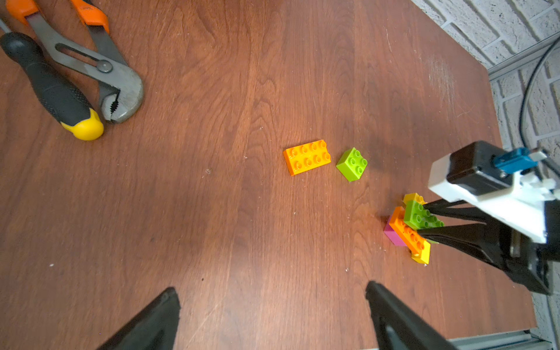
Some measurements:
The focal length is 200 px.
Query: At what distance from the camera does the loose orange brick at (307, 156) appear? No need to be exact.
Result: Around 26 centimeters.
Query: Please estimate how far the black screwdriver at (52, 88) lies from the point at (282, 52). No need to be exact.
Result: Best guess: 25 centimeters.
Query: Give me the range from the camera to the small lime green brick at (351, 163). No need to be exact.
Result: 27 centimeters or so.
